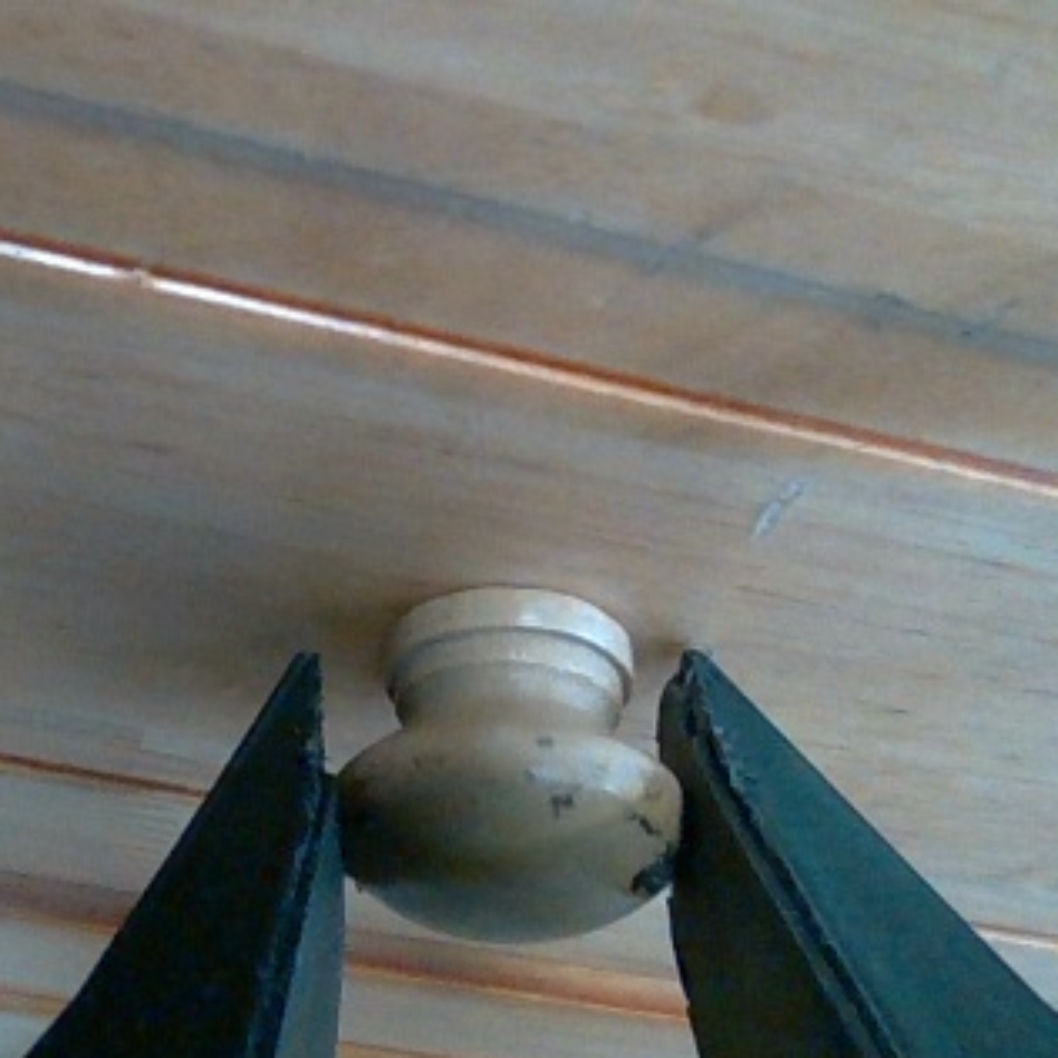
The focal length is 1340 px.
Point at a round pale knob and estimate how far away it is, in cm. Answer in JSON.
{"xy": [513, 788], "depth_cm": 8.2}
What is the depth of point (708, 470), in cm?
8.2
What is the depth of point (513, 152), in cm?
6.4
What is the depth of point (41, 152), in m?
0.066
